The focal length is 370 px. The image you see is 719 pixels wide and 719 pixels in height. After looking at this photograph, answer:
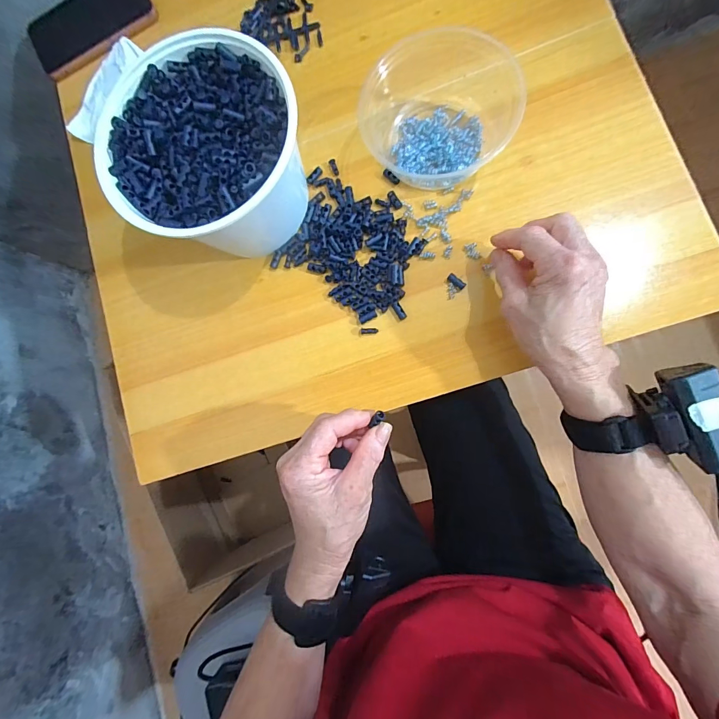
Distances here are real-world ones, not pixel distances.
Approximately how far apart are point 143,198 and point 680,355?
973mm

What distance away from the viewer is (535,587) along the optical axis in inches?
14.25

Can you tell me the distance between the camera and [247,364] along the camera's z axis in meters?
0.385

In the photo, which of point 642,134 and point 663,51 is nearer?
point 642,134

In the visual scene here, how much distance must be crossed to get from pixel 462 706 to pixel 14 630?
0.836 metres

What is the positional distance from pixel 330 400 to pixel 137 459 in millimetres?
217

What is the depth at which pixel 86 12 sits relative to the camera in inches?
17.68

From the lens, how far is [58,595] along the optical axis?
2.423ft

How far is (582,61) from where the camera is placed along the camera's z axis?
36.0 cm

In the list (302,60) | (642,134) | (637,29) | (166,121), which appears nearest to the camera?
(166,121)

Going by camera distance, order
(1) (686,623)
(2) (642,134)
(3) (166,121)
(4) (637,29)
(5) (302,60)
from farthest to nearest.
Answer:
1. (4) (637,29)
2. (5) (302,60)
3. (2) (642,134)
4. (3) (166,121)
5. (1) (686,623)

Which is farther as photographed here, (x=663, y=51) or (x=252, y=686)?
(x=663, y=51)

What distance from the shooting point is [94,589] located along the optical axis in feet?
2.669

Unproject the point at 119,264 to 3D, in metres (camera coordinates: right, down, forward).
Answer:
(-0.272, -0.108, 0.418)

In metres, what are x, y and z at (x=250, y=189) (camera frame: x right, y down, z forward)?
(-0.082, -0.129, 0.279)

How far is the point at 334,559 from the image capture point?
10.53 inches

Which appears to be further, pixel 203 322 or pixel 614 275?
pixel 203 322

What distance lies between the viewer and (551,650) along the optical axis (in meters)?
0.305

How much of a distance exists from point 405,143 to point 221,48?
0.175m

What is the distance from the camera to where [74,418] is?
0.883 m

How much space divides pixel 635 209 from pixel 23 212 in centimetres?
103.9

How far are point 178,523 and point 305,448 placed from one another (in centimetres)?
60.9

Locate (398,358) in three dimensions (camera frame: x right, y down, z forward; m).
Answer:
(0.039, -0.001, 0.361)
